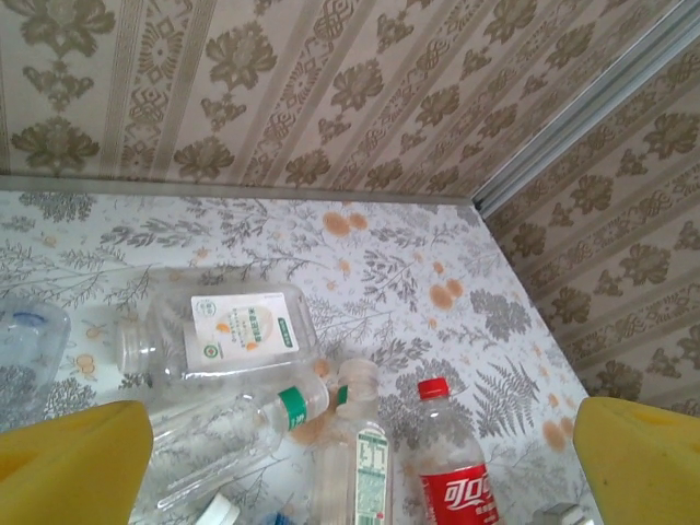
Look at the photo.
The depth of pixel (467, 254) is 703 millimeters.
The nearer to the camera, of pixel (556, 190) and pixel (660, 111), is pixel (660, 111).
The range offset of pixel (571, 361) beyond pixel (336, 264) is 212 millimeters.
